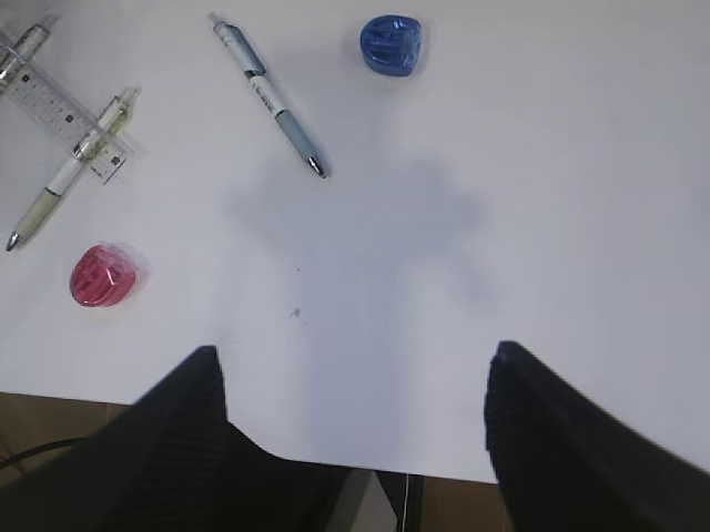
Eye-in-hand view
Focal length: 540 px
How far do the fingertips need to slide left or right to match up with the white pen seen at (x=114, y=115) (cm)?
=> Best guess: 16.7 cm to the left.
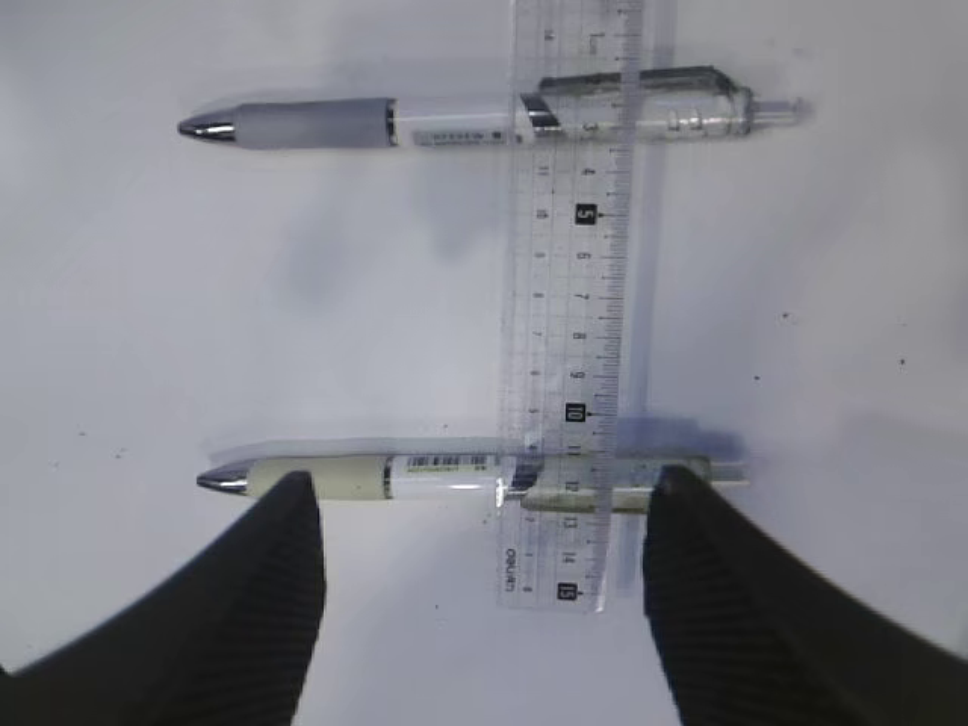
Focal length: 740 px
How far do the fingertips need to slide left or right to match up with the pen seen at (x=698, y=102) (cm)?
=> Best guess: 5.2 cm to the right.
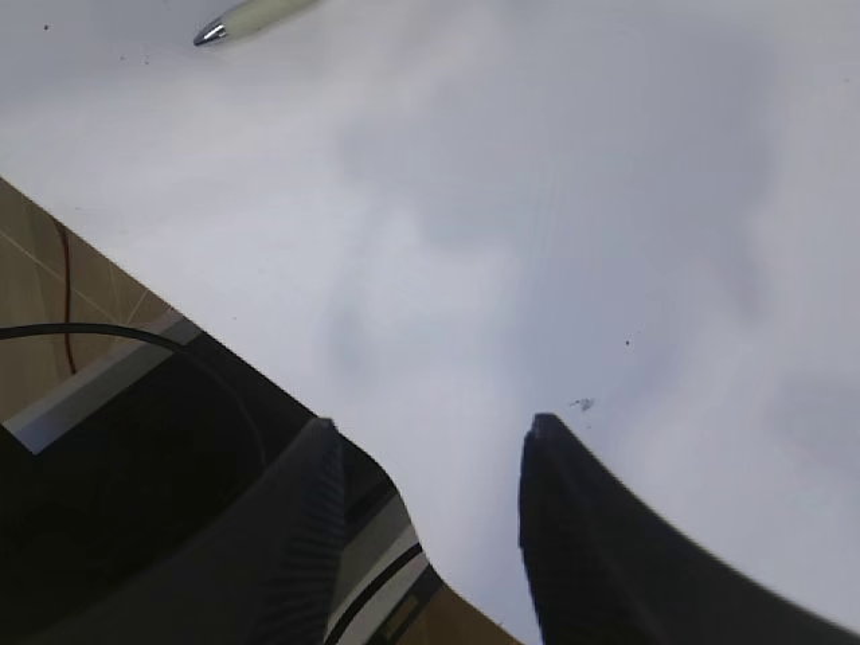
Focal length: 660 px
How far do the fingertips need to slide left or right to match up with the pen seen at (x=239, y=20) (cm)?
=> Best guess: 7.3 cm to the left.
